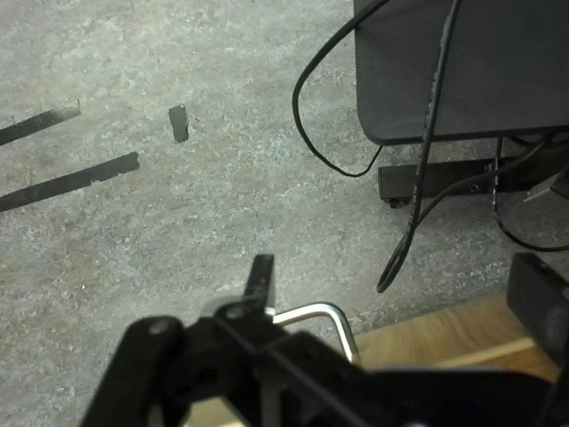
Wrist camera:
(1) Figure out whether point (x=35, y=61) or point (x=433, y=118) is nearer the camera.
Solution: Point (x=433, y=118), it seems.
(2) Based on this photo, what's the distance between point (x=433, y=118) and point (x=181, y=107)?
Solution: I'd say 103cm.
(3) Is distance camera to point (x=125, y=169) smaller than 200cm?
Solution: yes
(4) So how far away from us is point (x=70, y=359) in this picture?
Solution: Point (x=70, y=359) sits about 121cm away.
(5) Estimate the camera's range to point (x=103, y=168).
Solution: Around 123cm.
